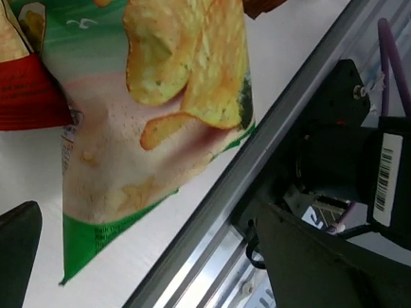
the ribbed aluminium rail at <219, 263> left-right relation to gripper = right
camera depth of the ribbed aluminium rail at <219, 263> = 30.8 cm
